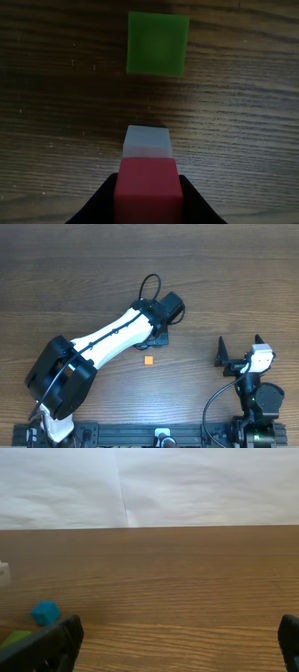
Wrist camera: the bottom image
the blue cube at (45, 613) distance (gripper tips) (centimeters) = 31
